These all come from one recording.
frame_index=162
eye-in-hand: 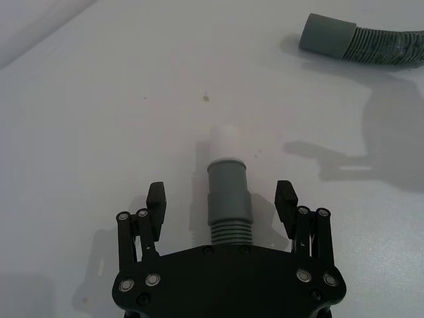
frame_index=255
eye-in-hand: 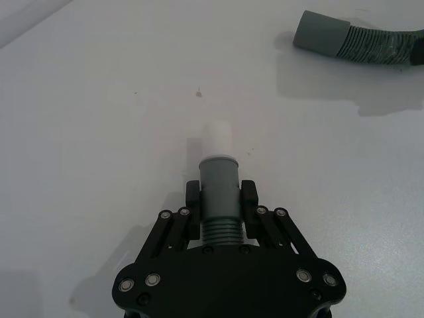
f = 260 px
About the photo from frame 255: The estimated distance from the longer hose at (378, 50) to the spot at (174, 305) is 24.2 centimeters.
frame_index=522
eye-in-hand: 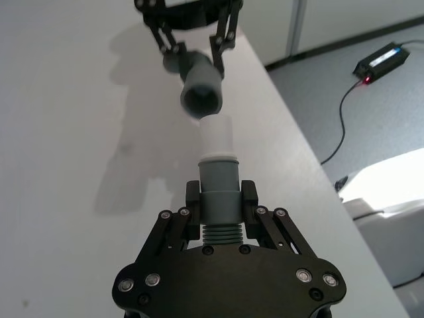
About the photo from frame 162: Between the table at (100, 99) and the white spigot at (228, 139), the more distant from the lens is the table.
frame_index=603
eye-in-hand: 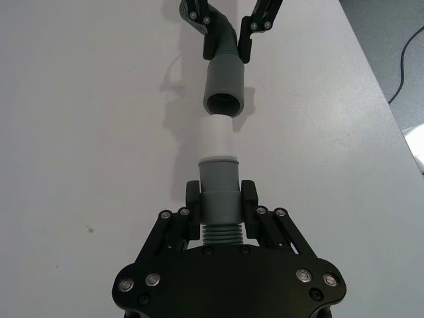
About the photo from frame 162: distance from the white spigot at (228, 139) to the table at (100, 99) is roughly 11.6 centimeters
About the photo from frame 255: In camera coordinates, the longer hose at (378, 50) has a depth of 21.4 centimeters.
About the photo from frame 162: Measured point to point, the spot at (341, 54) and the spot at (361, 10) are 8.4 centimeters apart.
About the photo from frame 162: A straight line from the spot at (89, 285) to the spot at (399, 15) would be 35.8 centimeters long.
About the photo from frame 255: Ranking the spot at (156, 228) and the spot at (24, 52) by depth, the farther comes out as the spot at (24, 52).
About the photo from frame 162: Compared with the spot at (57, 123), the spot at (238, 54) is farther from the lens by 3.5 centimeters.
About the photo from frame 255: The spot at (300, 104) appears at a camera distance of 20.8 centimeters.
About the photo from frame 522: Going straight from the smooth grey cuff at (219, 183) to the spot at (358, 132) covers 110.5 centimeters.
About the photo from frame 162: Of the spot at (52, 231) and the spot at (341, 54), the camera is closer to the spot at (52, 231).
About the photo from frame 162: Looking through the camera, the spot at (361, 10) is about 26.4 centimeters away.
